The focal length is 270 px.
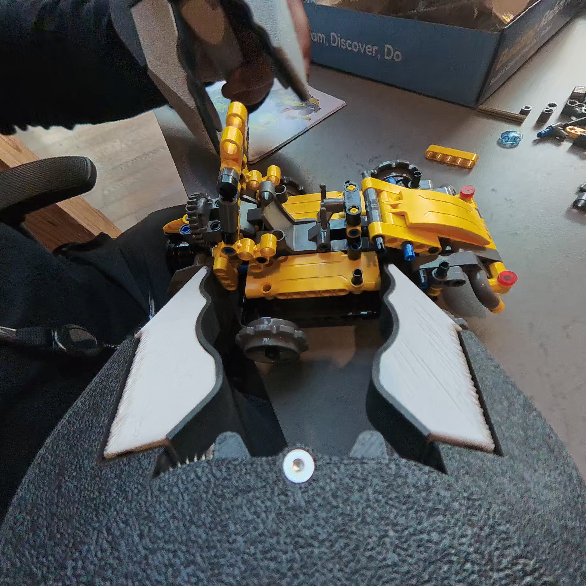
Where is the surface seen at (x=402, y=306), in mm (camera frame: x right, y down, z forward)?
(41, 5, 101)

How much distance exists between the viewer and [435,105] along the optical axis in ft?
0.86

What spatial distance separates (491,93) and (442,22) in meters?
0.08

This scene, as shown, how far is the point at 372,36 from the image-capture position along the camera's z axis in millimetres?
265

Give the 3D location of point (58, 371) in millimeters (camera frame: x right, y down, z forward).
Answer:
(-155, 52, 183)

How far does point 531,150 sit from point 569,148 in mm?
26

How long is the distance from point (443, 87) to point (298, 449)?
1.081 ft

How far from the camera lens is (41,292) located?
0.680 ft

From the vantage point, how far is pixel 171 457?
61 millimetres

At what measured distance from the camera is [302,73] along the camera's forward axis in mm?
145

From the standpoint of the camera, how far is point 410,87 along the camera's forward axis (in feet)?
0.90

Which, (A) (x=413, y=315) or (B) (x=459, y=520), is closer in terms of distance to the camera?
(B) (x=459, y=520)

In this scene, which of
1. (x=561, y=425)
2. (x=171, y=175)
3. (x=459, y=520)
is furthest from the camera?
(x=171, y=175)

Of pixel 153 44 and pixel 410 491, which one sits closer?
pixel 410 491

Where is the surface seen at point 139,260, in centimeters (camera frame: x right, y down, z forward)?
(-19.2, -4.0, 34.7)

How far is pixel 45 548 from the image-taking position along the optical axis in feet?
0.15

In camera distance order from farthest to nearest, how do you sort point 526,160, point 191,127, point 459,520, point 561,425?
point 526,160, point 191,127, point 561,425, point 459,520

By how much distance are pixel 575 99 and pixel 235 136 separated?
30.8cm

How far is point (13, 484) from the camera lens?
0.15m

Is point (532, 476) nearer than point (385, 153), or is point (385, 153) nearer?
point (532, 476)

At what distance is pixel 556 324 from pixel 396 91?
272 mm

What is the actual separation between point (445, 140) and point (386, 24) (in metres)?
0.12

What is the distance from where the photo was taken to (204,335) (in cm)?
9.6
